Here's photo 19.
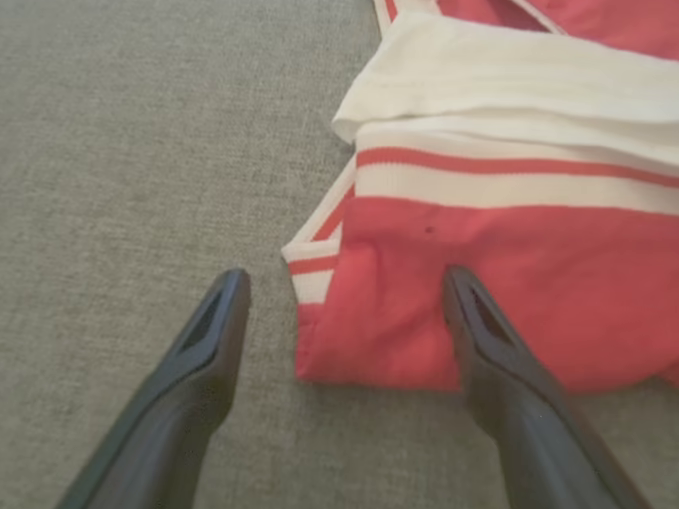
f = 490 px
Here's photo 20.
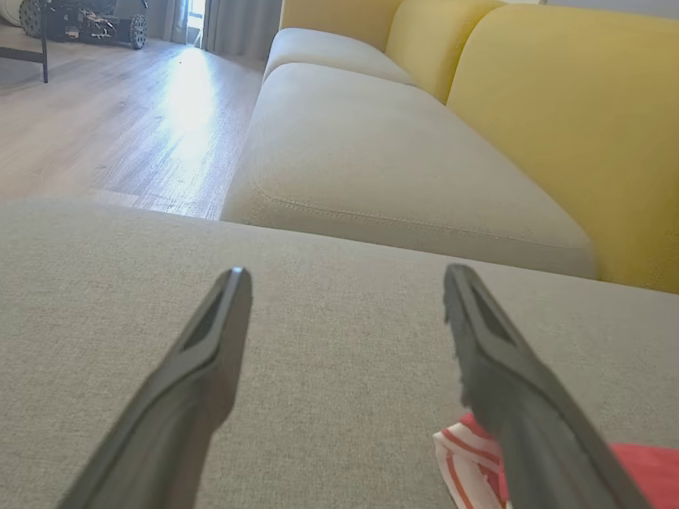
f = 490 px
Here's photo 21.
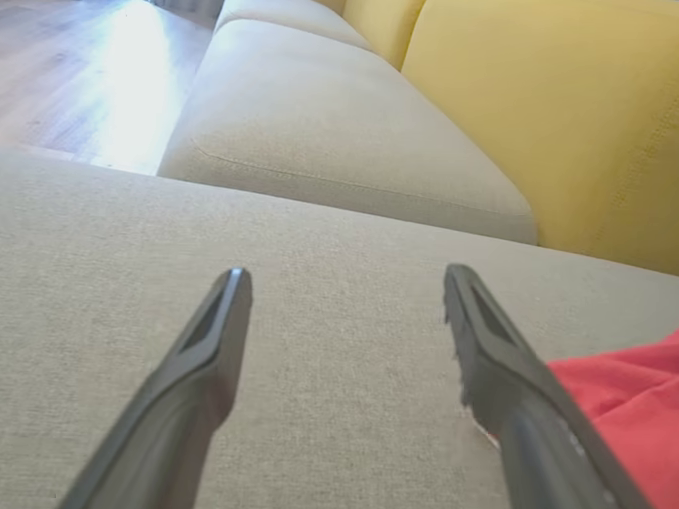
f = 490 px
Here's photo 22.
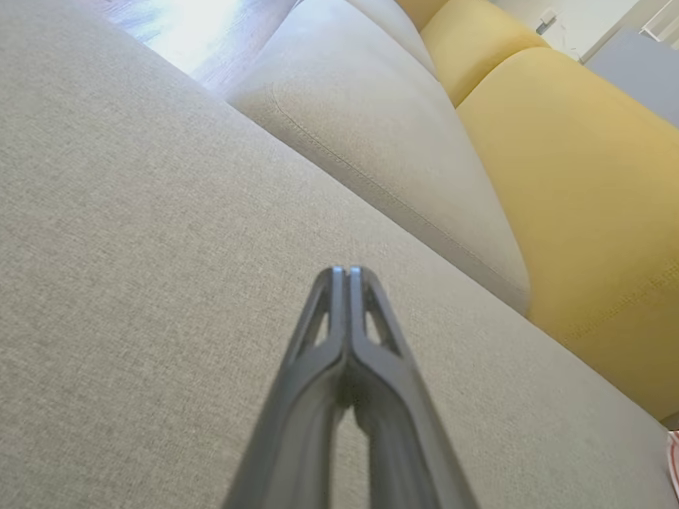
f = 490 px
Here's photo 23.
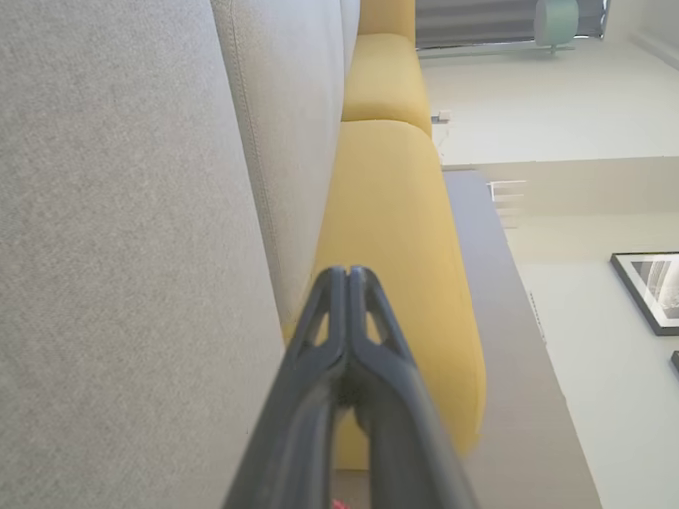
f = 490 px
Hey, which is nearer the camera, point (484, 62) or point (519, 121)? Going with point (519, 121).
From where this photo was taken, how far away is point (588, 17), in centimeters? Around 345cm.
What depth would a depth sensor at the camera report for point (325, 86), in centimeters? The camera is 101cm from point (325, 86).
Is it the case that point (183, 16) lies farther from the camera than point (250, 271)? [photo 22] Yes.
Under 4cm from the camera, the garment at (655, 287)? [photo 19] No.
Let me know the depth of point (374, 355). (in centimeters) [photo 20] It's 33cm away.
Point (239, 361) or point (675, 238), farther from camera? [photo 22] The farther one is point (675, 238).
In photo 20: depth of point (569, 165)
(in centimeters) Somewhere near 90cm.
